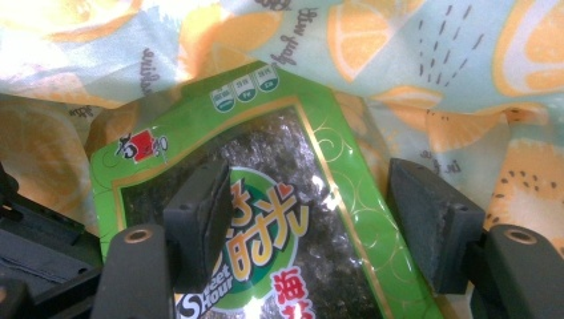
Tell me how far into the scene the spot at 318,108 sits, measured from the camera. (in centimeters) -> approx. 10.7cm
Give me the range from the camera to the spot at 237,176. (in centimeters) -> approx. 11.0cm
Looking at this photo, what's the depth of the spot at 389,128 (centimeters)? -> approx. 10.5cm
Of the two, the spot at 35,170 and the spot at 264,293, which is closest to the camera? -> the spot at 264,293
